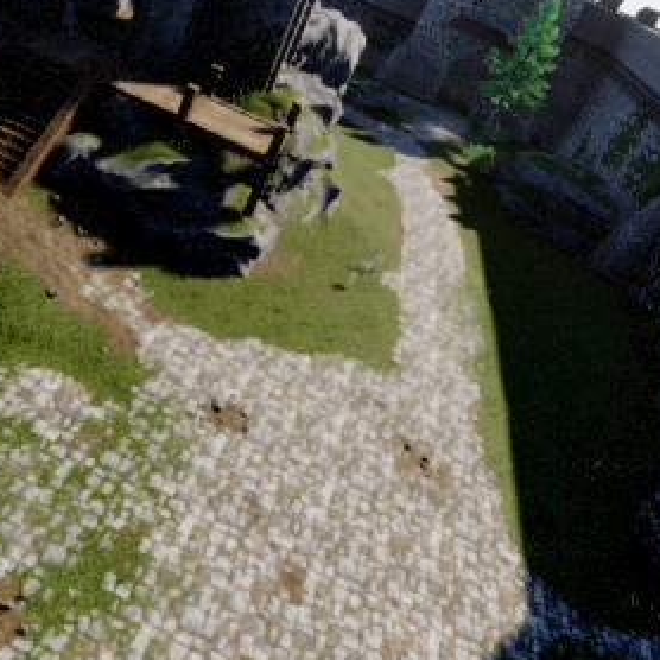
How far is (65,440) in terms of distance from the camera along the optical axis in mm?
15912

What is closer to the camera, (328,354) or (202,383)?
(202,383)

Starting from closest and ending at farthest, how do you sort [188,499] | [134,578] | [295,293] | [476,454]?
[134,578]
[188,499]
[476,454]
[295,293]

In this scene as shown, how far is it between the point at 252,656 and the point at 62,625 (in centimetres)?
346

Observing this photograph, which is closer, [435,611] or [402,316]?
[435,611]

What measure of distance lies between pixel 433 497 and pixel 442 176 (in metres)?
27.2

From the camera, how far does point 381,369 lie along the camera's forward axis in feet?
77.9

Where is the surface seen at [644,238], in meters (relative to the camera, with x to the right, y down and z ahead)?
(15.10, -4.61, 39.38)

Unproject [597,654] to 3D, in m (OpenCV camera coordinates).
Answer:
(5.87, 7.24, 18.57)

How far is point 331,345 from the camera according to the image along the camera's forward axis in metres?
23.6

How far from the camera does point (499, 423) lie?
24.2 meters

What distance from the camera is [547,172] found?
144ft

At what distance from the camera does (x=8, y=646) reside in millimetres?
12026

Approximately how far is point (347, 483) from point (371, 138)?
29.3 metres

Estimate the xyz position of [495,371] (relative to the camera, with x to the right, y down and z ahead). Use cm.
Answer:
(543, 133, 2691)

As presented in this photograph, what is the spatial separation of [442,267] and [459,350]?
6.32 m

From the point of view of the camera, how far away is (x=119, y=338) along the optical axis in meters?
19.4

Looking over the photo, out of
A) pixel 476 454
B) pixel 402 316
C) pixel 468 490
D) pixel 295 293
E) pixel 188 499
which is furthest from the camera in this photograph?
pixel 402 316

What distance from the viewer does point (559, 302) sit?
1373 inches

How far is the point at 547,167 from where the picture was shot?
4423cm

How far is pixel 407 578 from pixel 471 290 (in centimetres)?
1658

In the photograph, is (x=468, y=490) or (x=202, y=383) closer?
(x=202, y=383)

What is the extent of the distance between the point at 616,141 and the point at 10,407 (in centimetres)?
4463
